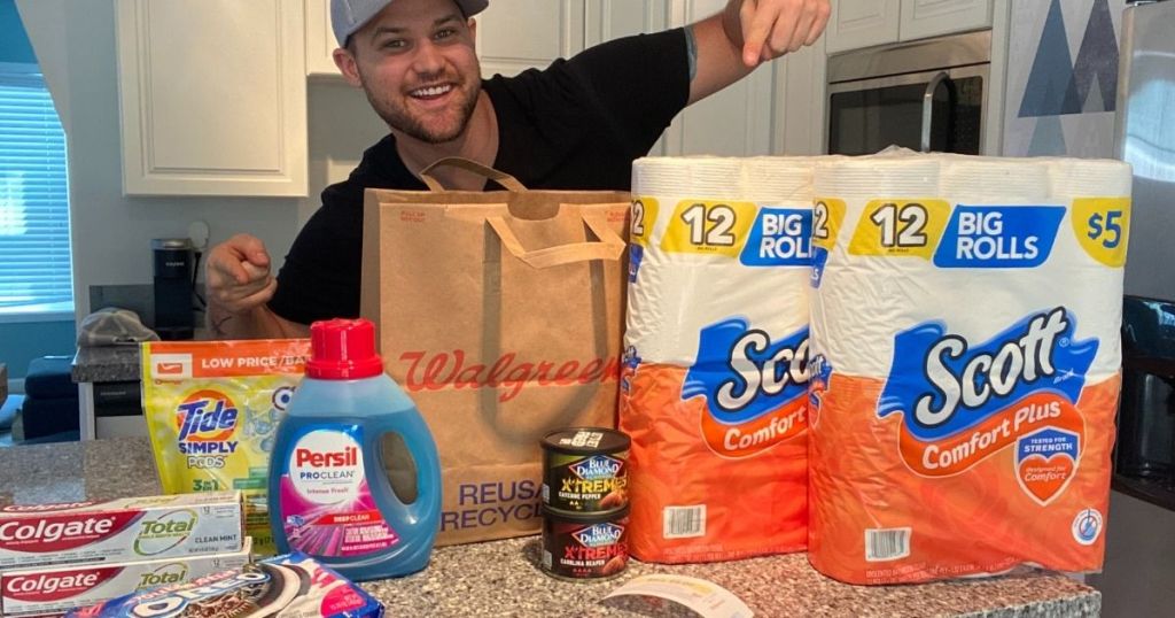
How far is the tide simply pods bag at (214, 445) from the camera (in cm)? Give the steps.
Opposite edges: (261, 341), (261, 554)
Real span ≈ 17.9 cm
Span in pixels = 554 - 341 = 213 px
Focal length ≈ 920 px
Distance = focal length × real span / span in pixels = 920 × 17.9 / 213 = 77.3 cm
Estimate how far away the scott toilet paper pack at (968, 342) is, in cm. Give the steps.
Opposite edges: (963, 154), (963, 577)
Real span ≈ 33.4 cm
Span in pixels = 577 - 154 = 423 px
Distance = focal length × real span / span in pixels = 920 × 33.4 / 423 = 72.6 cm
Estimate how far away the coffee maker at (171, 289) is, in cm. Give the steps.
Opposite edges: (174, 238), (174, 339)
Real span ≈ 32.6 cm
Span in pixels = 339 - 238 = 101 px
Distance = focal length × real span / span in pixels = 920 × 32.6 / 101 = 297.0 cm
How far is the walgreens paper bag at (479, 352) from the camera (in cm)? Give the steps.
Opposite edges: (483, 165), (483, 541)
Real span ≈ 31.9 cm
Span in pixels = 541 - 165 = 376 px
Distance = focal length × real span / span in pixels = 920 × 31.9 / 376 = 78.1 cm
